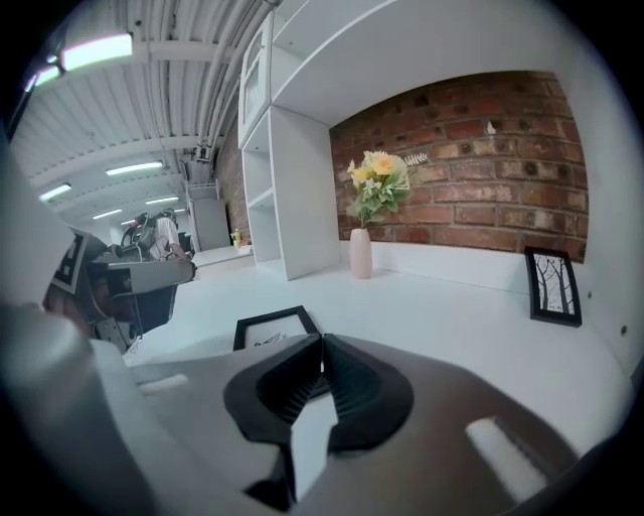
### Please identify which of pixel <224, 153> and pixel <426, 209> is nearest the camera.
pixel <426, 209>

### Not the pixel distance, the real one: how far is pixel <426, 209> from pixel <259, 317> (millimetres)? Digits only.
490

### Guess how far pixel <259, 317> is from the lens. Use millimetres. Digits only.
237

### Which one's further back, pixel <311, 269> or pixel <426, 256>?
pixel <311, 269>

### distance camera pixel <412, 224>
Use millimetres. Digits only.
413

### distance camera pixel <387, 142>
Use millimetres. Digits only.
393

